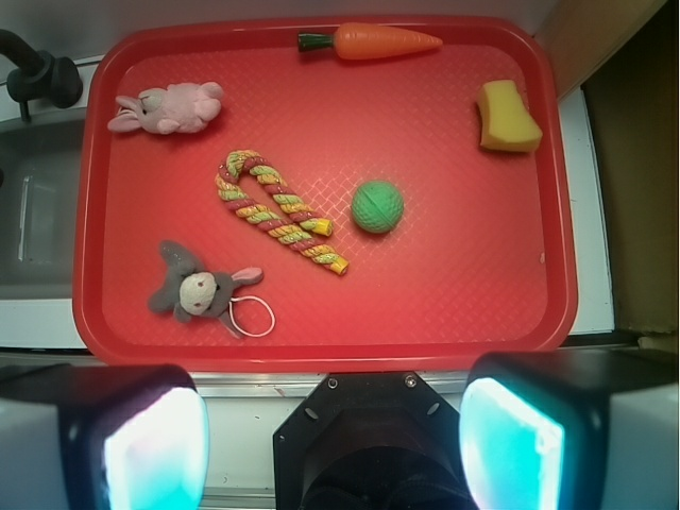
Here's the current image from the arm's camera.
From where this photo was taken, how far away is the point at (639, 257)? The point at (639, 257) lies at roughly 0.268m from the camera.
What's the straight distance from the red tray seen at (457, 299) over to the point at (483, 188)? The estimated distance from the point at (483, 188) to the red tray seen at (457, 299) is 0.098m.
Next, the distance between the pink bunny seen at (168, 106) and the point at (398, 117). Measured in 3D, the distance from the pink bunny seen at (168, 106) to the point at (398, 117) is 0.194m.
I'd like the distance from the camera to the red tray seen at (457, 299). The distance between the camera and the red tray seen at (457, 299) comes out to 0.288m.
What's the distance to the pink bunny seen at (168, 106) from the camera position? The distance between the lens and the pink bunny seen at (168, 106) is 0.278m.
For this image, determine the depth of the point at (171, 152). From the look of it, the point at (171, 152) is 0.306m from the camera.
